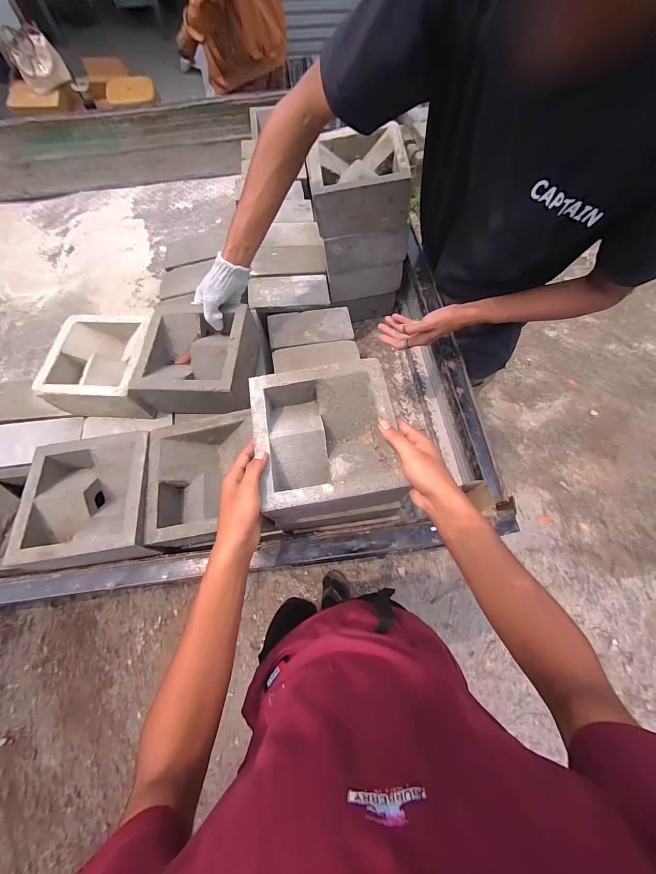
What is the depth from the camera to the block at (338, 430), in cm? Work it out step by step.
Opposite edges: (313, 369), (337, 513)
Real size parallel to the image plane ≈ 21.3 cm
Size in pixels = √((337 - 313)² + (513 - 369)²) = 146 px
Focal length ≈ 320 px
Depth = focal length × real size / size in pixels = 320 × 21.3 / 146 = 46.7 cm
